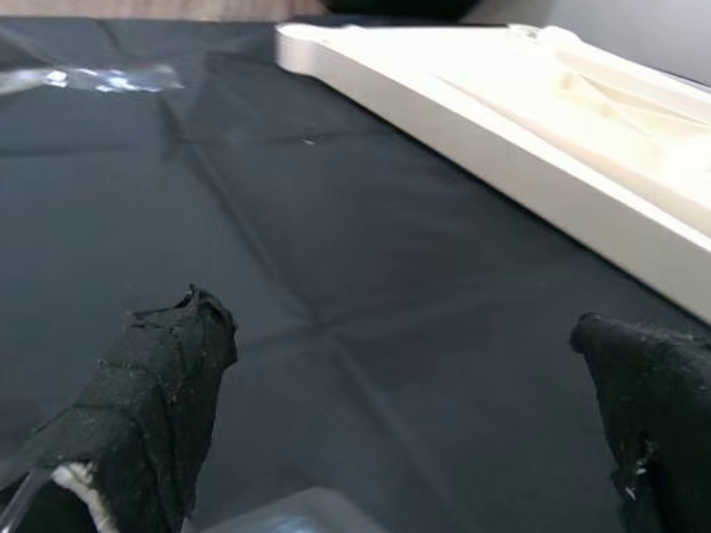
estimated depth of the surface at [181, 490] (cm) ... 8
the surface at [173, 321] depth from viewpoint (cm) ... 9
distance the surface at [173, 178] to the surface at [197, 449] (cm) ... 28
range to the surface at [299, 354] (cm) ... 24
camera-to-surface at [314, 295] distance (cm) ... 27
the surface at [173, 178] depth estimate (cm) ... 34
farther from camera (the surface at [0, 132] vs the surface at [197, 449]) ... surface at [0, 132]
